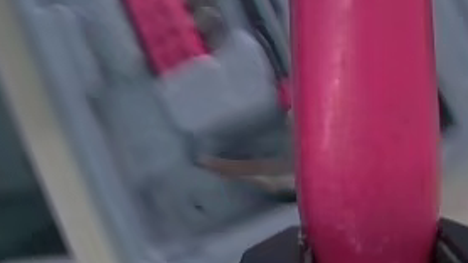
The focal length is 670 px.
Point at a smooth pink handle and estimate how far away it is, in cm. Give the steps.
Position in the image: (366, 103)
Opposite edges: (295, 118), (438, 113)
Size in pixels = √((438 - 295)² + (118 - 113)²) = 143 px
True size ≈ 2.0 cm
Depth = focal length · true size / size in pixels = 670 · 2.0 / 143 = 9.4 cm
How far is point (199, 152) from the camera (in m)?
0.214
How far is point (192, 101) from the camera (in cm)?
20.9
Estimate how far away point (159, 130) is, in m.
0.216
